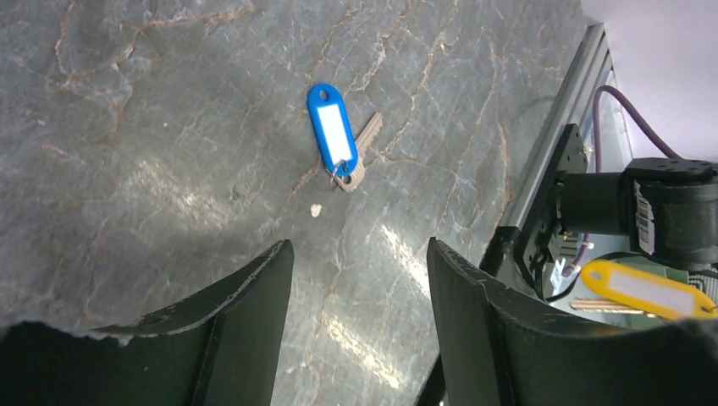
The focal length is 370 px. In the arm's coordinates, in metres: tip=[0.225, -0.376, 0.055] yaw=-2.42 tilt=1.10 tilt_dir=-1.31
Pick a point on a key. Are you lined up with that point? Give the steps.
Key: pixel (339, 145)
Spot straight below the gripper: (301, 244)
Offset right in the picture ≈ 0.018 m
Offset up in the picture ≈ 0.051 m
Picture right, in the arm's axes = (cos(yaw), sin(yaw)) = (cos(-2.42), sin(-2.42)) = (-0.751, -0.661)
Picture up, in the arm's axes = (-sin(yaw), cos(yaw)) = (0.661, -0.751)
Move = offset right × picture right + offset up × picture up = 0.018 × (-0.751, -0.661) + 0.051 × (0.661, -0.751) = (0.020, -0.050) m
Target = tip + move = (0.225, -0.376) + (0.020, -0.050) = (0.245, -0.426) m
Distance to move = √(0.020² + (-0.050)²) = 0.054 m
Lined up (within 0.02 m)? 0.054 ≥ 0.02, so no
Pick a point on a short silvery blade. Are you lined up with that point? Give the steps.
Short silvery blade: pixel (368, 134)
Spot straight below the gripper: (301, 244)
Offset right in the picture ≈ 0.042 m
Offset up in the picture ≈ 0.060 m
Picture right, in the arm's axes = (cos(yaw), sin(yaw)) = (cos(-2.42), sin(-2.42)) = (-0.751, -0.661)
Picture up, in the arm's axes = (-sin(yaw), cos(yaw)) = (0.661, -0.751)
Move = offset right × picture right + offset up × picture up = 0.042 × (-0.751, -0.661) + 0.060 × (0.661, -0.751) = (0.008, -0.073) m
Target = tip + move = (0.225, -0.376) + (0.008, -0.073) = (0.233, -0.449) m
Distance to move = √(0.008² + (-0.073)²) = 0.073 m
Lined up (within 0.02 m)? 0.073 ≥ 0.02, so no
